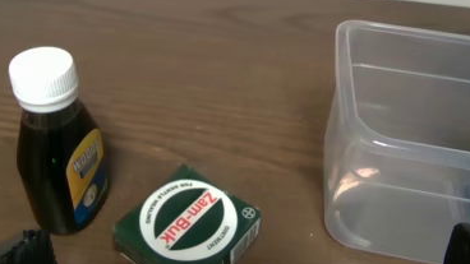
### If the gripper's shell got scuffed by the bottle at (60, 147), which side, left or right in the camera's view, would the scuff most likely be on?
left

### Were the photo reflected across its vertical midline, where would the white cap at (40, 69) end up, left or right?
right

